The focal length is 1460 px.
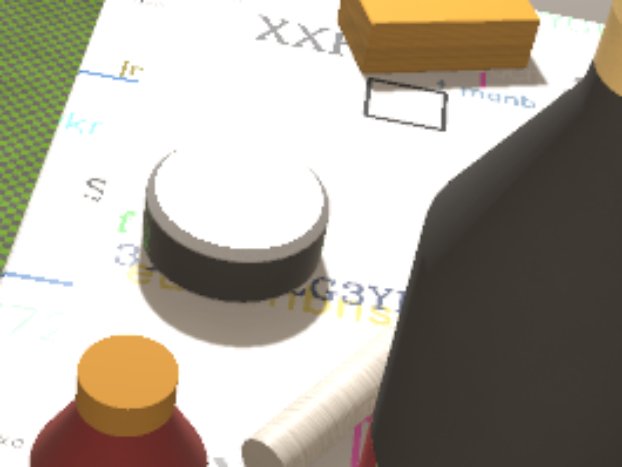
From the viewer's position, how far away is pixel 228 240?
65.7 centimetres

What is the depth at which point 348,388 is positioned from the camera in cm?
61.6

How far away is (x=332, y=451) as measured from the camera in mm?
622

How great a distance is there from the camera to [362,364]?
0.627 m

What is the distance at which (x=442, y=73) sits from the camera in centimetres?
83.6

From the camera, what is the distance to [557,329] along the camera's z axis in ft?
1.141
